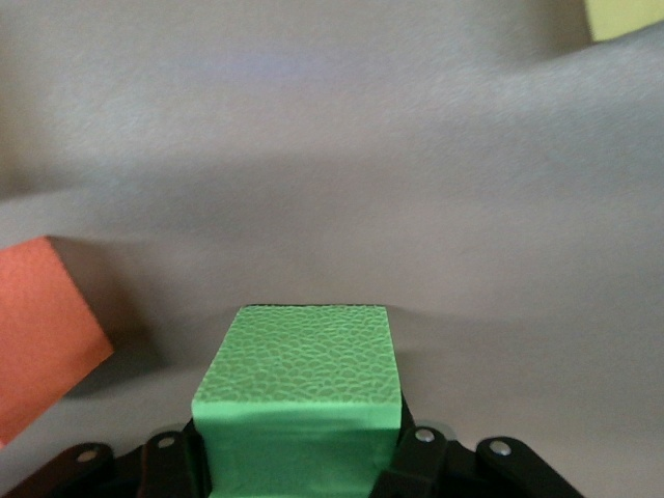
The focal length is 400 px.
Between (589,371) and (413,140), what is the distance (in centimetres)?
12.5

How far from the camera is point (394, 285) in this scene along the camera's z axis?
0.166 metres

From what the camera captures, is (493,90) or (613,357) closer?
(493,90)

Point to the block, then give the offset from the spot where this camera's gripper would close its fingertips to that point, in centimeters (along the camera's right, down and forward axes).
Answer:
(301, 363), offset (0.0, -2.2, -3.1)

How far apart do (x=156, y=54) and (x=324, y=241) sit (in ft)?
0.306

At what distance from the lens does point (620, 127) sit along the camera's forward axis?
0.144 m

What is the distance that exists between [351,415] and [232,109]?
11.5cm

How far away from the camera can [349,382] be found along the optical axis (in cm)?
12.3

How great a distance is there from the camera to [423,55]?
0.464 ft

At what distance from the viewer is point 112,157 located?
0.158m

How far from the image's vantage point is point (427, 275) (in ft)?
0.537

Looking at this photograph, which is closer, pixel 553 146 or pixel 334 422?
pixel 334 422

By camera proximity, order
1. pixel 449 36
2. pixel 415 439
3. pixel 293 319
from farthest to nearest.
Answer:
pixel 293 319
pixel 449 36
pixel 415 439

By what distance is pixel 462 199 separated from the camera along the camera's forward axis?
0.154m

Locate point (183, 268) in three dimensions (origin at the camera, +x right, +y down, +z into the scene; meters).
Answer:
(-0.064, 0.007, 0.169)

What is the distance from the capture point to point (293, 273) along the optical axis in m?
0.167

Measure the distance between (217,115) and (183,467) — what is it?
11.7 cm

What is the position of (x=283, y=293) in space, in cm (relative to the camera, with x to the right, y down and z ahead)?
(-2.1, 1.8, 17.0)
